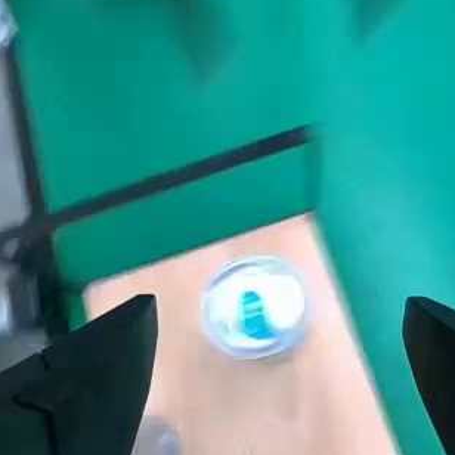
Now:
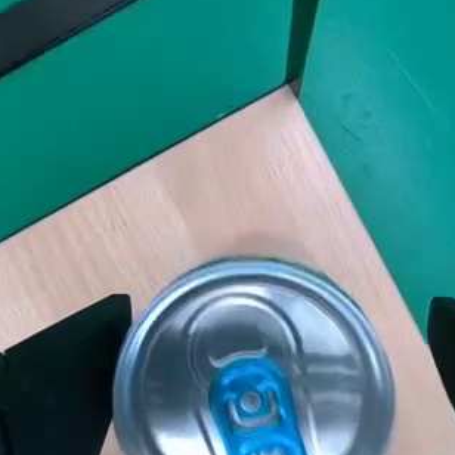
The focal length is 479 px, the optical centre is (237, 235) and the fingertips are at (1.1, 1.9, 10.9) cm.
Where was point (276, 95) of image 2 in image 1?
[303, 216]
